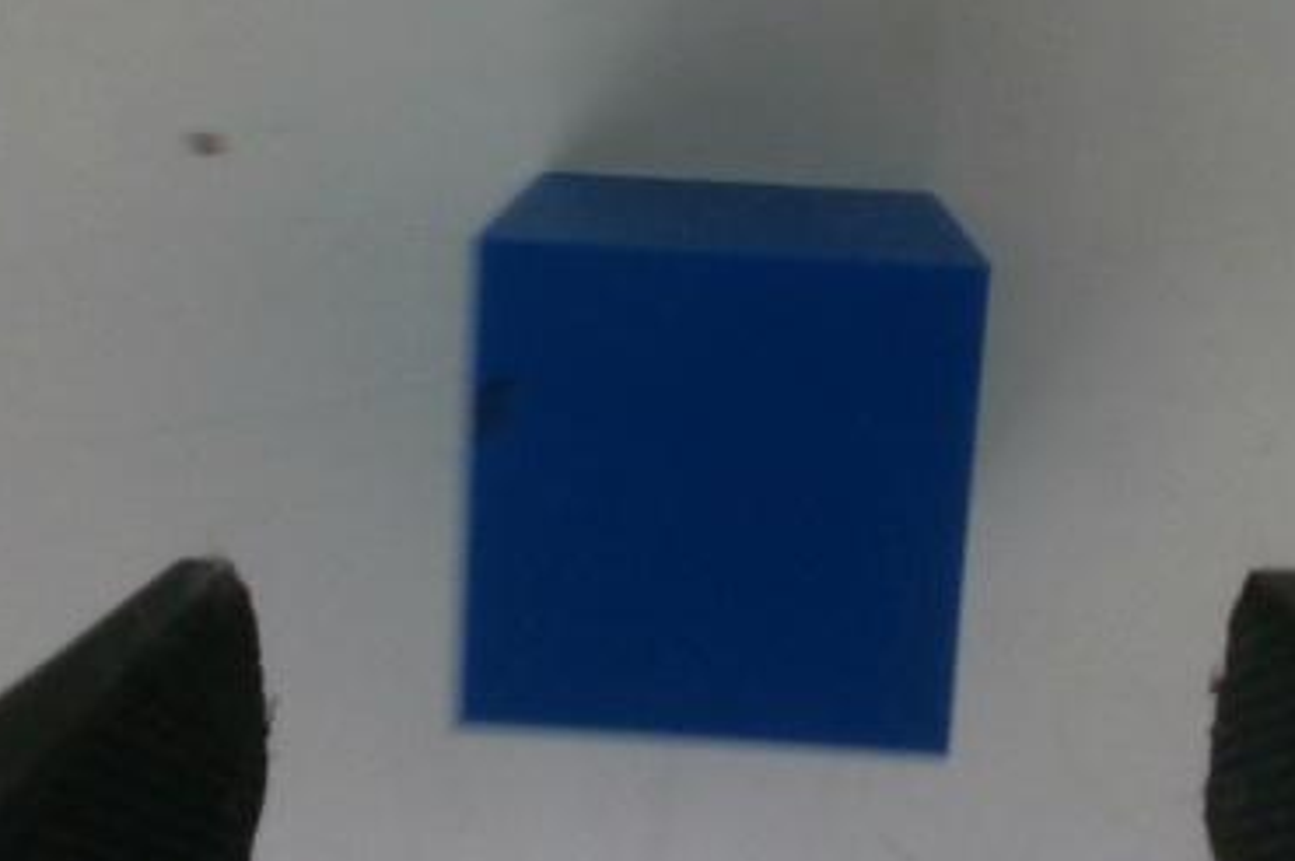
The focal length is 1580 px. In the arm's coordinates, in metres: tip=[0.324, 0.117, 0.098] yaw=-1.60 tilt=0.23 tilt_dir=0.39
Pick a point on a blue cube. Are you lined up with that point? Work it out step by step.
Blue cube: at (726, 453)
Where the gripper would land: (758, 531)
Gap right in the image ≈ -0.003 m
Gap up in the image ≈ 0.008 m
Image right, in the arm's axes = (cos(yaw), sin(yaw)) = (cos(-1.60), sin(-1.60)) = (-0.029, -1.000)
Image up, in the arm's axes = (-sin(yaw), cos(yaw)) = (1.000, -0.029)
Move = gap right × image right + gap up × image up = -0.003 × (-0.029, -1.000) + 0.008 × (1.000, -0.029) = (0.008, 0.003) m
New position = tip + move = (0.324, 0.117) + (0.008, 0.003) = (0.332, 0.120) m
Length of the move = √(0.008² + 0.003²) = 0.009 m
Lined up (within 0.02 m)? 0.009 < 0.02, so yes
